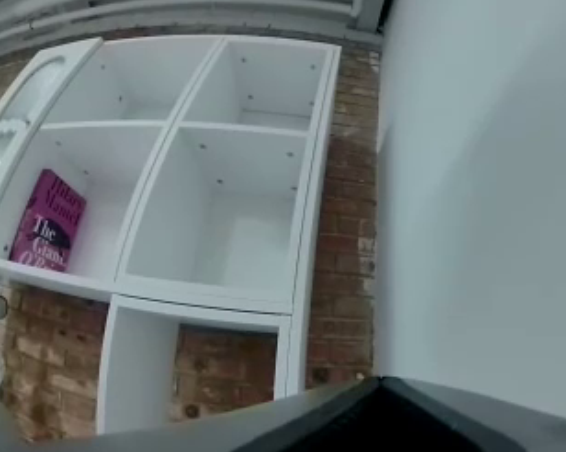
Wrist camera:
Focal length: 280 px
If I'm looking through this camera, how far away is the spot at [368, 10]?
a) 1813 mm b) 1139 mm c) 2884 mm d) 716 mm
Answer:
b
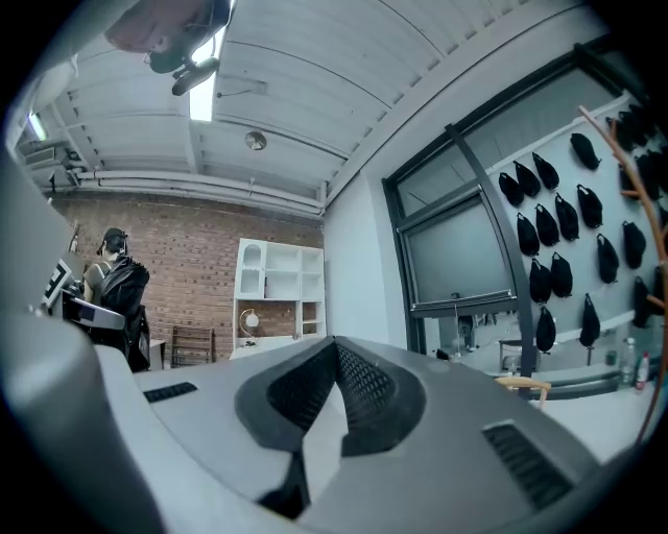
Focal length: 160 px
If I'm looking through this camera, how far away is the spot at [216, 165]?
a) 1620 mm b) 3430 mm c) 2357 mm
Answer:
a
